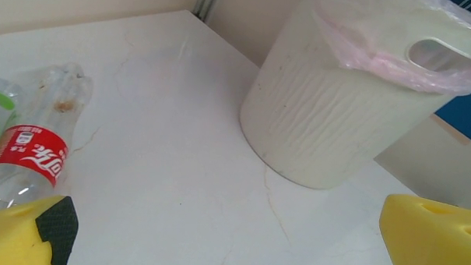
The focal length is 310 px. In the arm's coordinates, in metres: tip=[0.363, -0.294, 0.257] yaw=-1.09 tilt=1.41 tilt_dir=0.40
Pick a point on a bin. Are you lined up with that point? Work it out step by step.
Bin: at (370, 54)
Spot straight below the gripper: below the image
Gap right in the image ≈ 0.170 m
Gap up in the image ≈ 0.233 m
Image right, in the arm's axes = (cos(yaw), sin(yaw)) = (cos(-1.09), sin(-1.09)) = (0.462, -0.887)
Image up, in the arm's axes = (-sin(yaw), cos(yaw)) = (0.887, 0.462)
Move = gap right · image right + gap up · image up = 0.170 · (0.462, -0.887) + 0.233 · (0.887, 0.462) = (0.285, -0.043) m
Target = tip + move = (0.363, -0.294) + (0.285, -0.043) = (0.648, -0.337) m
Length of the move = √(0.285² + (-0.043)²) = 0.288 m
Lined up (within 0.02 m)? 0.288 ≥ 0.02, so no
